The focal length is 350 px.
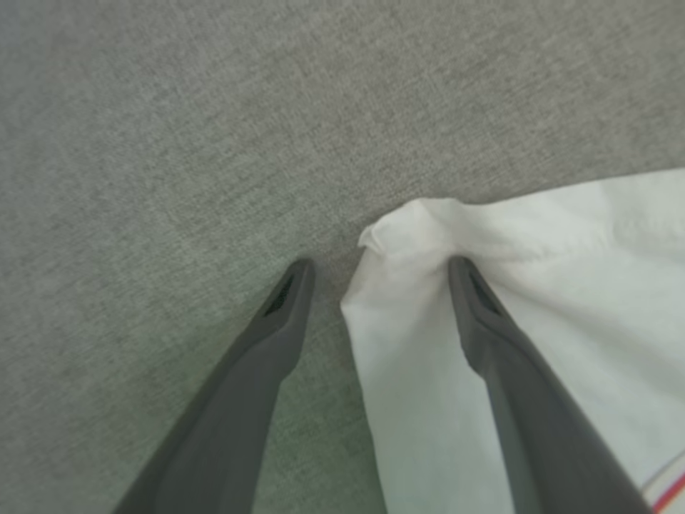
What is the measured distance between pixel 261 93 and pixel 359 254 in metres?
0.056

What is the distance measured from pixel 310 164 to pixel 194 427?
2.98 inches

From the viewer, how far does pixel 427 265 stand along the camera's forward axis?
101 millimetres

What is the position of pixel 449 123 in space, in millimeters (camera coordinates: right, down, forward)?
(32, -41, 102)

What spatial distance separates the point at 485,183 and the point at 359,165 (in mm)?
39

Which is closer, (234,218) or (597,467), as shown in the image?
(597,467)

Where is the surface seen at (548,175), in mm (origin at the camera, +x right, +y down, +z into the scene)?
(62, -24, 99)

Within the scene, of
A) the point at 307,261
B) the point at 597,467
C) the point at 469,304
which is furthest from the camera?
the point at 307,261

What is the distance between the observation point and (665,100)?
93 mm

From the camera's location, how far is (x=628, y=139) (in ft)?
0.313

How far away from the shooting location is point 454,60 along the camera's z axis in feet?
0.323

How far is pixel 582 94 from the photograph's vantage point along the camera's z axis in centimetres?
9.6

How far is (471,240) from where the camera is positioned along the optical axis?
0.099m

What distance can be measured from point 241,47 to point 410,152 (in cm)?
5.8

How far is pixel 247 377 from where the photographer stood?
0.241 ft

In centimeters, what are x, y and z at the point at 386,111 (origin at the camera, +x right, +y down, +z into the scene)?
(1.3, -4.4, 10.3)

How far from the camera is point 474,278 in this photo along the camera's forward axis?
0.296ft

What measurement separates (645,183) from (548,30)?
0.175 feet

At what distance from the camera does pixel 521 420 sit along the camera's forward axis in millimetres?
60

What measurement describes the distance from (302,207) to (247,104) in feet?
0.113

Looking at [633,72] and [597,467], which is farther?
[633,72]

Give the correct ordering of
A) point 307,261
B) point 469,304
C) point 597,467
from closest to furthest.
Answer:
point 597,467 < point 469,304 < point 307,261

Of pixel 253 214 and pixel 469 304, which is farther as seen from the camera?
pixel 253 214
